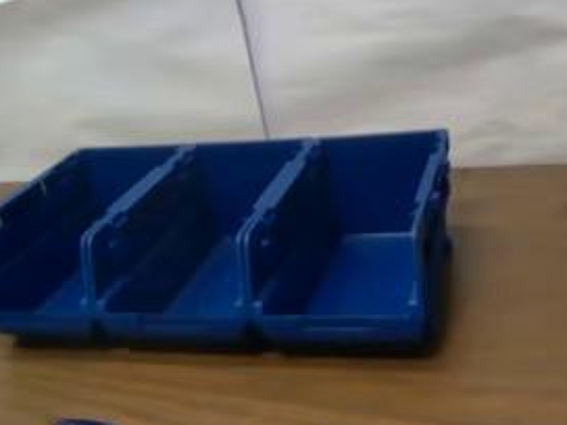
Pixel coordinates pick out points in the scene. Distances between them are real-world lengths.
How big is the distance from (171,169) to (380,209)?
0.15 meters

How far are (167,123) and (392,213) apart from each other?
276mm

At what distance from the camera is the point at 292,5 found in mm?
588

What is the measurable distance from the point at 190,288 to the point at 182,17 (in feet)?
0.85

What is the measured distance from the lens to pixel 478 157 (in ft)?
1.94

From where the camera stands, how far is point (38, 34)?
0.69 m

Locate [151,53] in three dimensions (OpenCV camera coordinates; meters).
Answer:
(-0.116, -0.143, 0.656)

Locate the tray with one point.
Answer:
(209, 307)

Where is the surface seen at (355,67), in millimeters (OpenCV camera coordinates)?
(63, -124, 593)

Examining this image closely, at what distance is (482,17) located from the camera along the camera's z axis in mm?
537

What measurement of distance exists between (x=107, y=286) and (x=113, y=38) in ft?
1.01

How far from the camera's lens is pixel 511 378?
1.144ft

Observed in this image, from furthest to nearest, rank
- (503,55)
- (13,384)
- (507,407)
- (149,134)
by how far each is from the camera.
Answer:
(149,134) > (503,55) > (13,384) > (507,407)

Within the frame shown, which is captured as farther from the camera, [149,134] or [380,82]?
[149,134]

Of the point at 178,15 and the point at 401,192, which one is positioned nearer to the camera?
the point at 401,192

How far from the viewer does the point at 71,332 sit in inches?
17.53

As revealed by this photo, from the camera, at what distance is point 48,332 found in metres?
0.45

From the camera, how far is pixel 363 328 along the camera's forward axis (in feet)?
1.20
